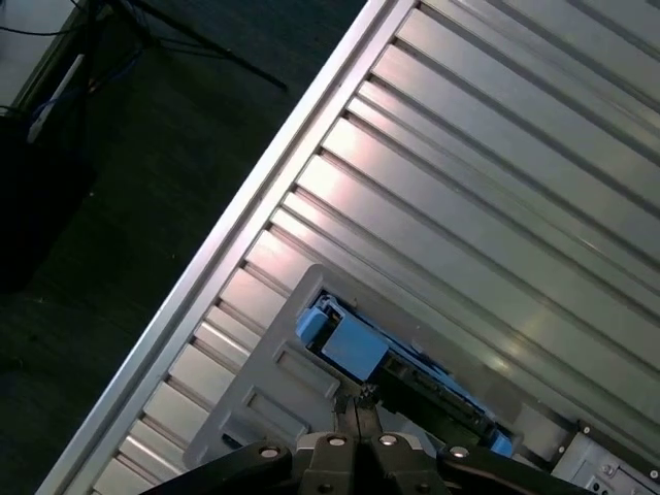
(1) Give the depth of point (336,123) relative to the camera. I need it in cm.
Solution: 36.0
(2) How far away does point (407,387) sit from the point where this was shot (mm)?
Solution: 199
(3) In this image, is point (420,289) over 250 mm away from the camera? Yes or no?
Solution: Yes
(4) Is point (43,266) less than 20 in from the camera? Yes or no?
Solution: No
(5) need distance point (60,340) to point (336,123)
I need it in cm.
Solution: 118.3
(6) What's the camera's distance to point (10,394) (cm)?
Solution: 116.0
